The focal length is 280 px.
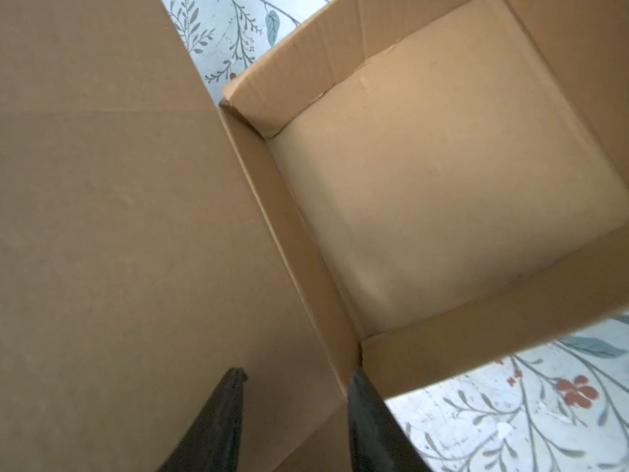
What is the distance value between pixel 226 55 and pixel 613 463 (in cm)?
30.6

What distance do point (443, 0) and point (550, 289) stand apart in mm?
147

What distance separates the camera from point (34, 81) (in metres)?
0.072

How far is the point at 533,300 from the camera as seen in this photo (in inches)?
5.38

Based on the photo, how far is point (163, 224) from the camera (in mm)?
98

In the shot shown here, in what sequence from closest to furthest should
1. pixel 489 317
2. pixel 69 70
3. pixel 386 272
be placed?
pixel 69 70, pixel 489 317, pixel 386 272

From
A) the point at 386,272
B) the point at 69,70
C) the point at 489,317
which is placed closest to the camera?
the point at 69,70

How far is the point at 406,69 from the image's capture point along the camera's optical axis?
0.162 m

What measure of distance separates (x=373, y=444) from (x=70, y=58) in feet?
0.444

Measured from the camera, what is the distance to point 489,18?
0.155m

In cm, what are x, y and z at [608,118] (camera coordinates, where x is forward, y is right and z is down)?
(13.7, 13.5, -5.1)

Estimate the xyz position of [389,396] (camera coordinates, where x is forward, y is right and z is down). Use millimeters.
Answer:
(132, 33, 68)

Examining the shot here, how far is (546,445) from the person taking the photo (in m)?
0.154

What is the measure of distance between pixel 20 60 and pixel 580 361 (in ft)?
0.824

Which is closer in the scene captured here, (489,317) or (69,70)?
(69,70)

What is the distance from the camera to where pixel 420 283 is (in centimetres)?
16.3

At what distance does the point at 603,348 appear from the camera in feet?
0.488

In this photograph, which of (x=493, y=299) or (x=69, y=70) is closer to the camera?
(x=69, y=70)

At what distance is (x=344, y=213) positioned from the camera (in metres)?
0.171

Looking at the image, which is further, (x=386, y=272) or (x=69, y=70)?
(x=386, y=272)

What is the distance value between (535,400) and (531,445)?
0.86 inches

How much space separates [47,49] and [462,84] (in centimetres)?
18.2

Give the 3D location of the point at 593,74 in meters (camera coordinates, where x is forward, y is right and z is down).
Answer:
(0.134, 0.127, -0.069)
